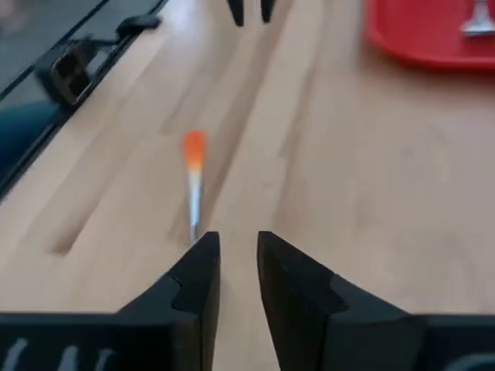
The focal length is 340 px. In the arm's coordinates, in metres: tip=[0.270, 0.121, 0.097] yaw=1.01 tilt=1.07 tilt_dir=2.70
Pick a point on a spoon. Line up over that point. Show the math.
Spoon: at (194, 175)
Going straight down, the gripper lands at: (260, 334)
Error right in the picture ≈ -0.037 m
Error up in the picture ≈ 0.119 m
Picture right, in the arm's axes = (cos(yaw), sin(yaw)) = (cos(1.01), sin(1.01)) = (0.532, 0.847)
Picture up, in the arm's axes = (-sin(yaw), cos(yaw)) = (-0.847, 0.532)
Move = error right × picture right + error up × picture up = -0.037 × (0.532, 0.847) + 0.119 × (-0.847, 0.532) = (-0.120, 0.032) m
New position = tip + move = (0.270, 0.121) + (-0.120, 0.032) = (0.150, 0.153) m
Distance to move = √((-0.120)² + 0.032²) = 0.124 m
Lined up already (within 0.02 m)? 0.124 ≥ 0.02, so no
